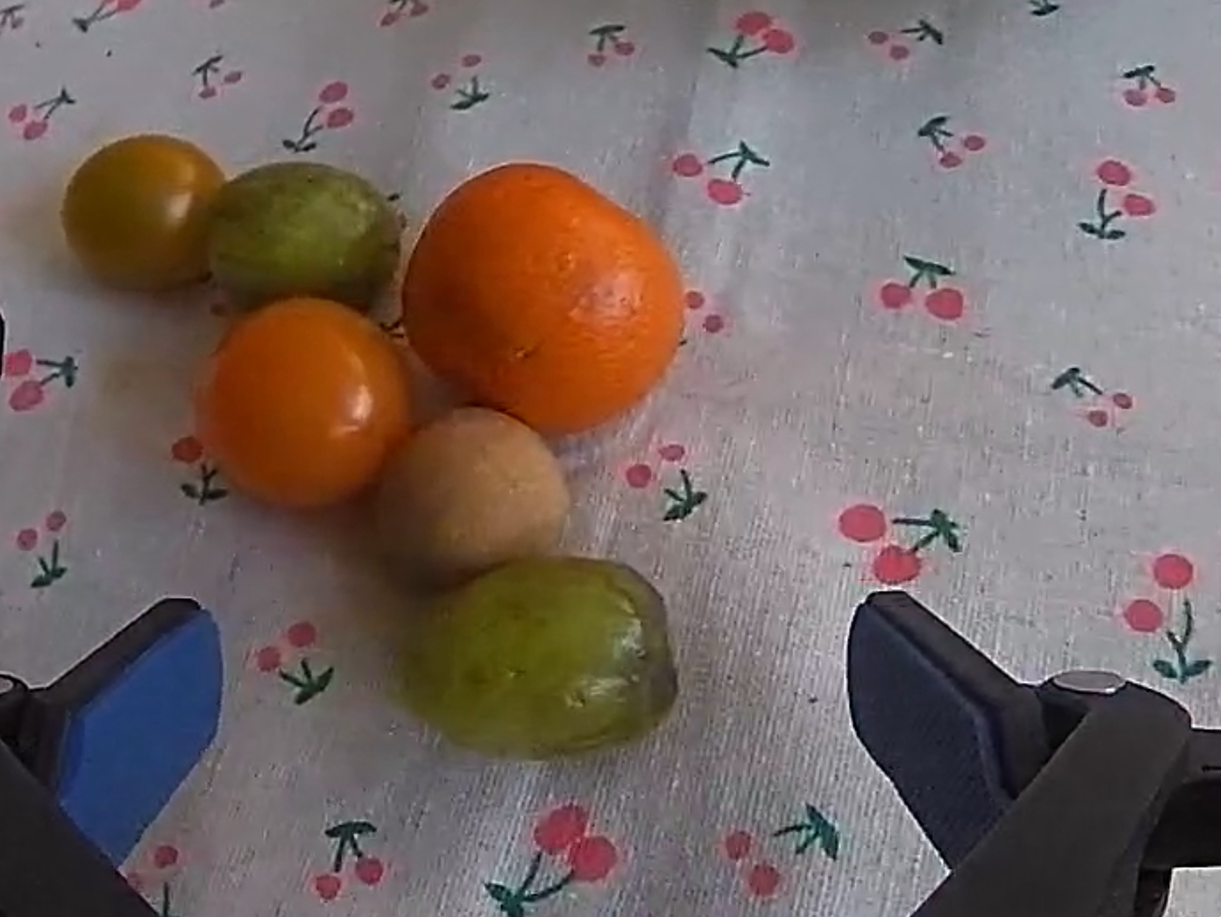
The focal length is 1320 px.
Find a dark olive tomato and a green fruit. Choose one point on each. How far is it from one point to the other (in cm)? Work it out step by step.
Dark olive tomato: at (140, 211), depth ≈ 23.1 cm
Green fruit: at (542, 657), depth ≈ 16.5 cm
Offset across the image ≈ 9.5 cm
Depth offset = 23.1 - 16.5 = 6.6 cm
Distance = sqrt(offset across the image^2 + depth offset^2) = sqrt(9.5^2 + 6.6^2) = 11.6 cm
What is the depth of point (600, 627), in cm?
16.7
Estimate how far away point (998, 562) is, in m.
0.18
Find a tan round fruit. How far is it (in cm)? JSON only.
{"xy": [475, 494], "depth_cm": 18.1}
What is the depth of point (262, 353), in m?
0.20
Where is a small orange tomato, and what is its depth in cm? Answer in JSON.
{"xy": [303, 402], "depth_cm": 19.0}
